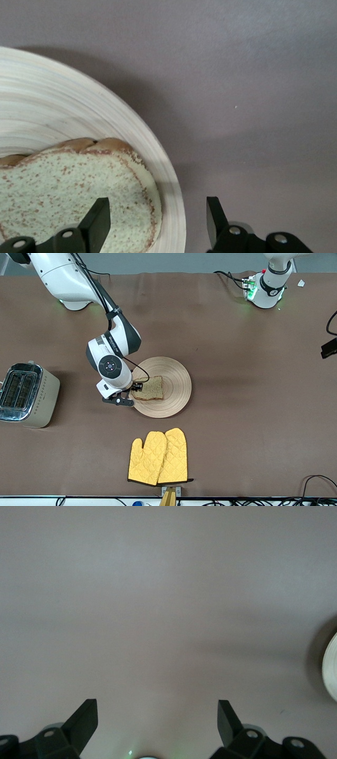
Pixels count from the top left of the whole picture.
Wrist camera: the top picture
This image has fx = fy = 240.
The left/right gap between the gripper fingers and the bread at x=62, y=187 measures 7.5 cm to the left.
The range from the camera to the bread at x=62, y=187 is 18.3 cm.
